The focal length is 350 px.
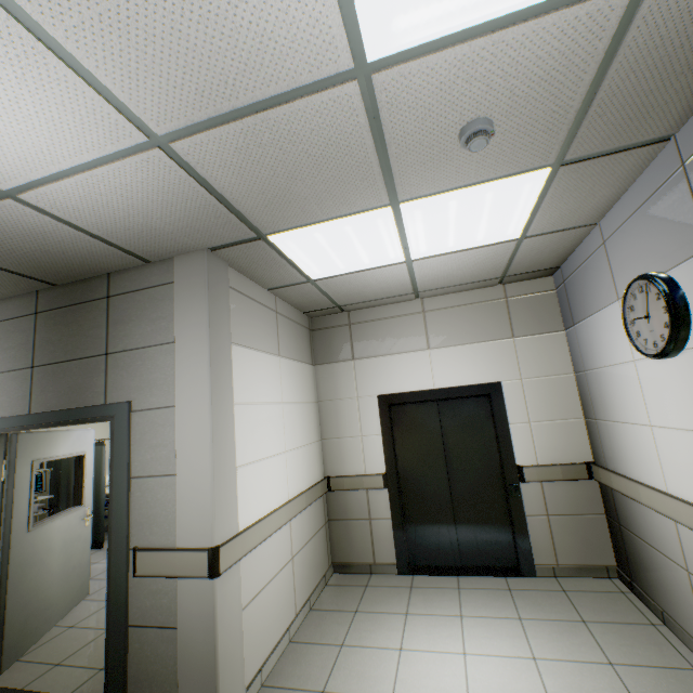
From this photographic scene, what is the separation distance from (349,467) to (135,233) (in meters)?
3.45

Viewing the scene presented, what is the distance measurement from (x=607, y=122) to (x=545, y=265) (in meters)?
2.16

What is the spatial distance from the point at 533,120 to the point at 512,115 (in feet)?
0.45

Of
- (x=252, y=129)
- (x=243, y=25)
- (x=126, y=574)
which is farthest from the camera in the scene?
(x=126, y=574)

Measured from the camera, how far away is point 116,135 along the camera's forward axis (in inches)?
62.7

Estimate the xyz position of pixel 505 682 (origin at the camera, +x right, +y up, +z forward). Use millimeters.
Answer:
(1098, -2327, 2398)

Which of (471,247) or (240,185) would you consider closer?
(240,185)

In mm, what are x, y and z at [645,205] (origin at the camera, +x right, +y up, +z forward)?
(1986, 937, 2299)

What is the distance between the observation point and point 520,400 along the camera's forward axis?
405 centimetres

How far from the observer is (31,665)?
10.2 feet

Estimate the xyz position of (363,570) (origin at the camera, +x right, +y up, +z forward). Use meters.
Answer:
(0.20, -2.71, 4.21)

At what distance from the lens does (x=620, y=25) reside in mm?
1344

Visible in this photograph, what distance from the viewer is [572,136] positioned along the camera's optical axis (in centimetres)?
191

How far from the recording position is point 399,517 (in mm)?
4180

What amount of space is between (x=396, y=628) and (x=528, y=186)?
12.3ft

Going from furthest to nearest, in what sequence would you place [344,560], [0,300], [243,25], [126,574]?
[344,560], [0,300], [126,574], [243,25]

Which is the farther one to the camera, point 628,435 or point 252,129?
point 628,435

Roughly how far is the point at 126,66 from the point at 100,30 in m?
0.13

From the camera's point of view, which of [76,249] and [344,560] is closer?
[76,249]

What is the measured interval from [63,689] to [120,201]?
3.78 meters

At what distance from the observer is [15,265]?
2.66m

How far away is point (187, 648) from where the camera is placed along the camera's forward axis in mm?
2242

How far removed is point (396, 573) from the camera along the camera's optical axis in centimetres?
410
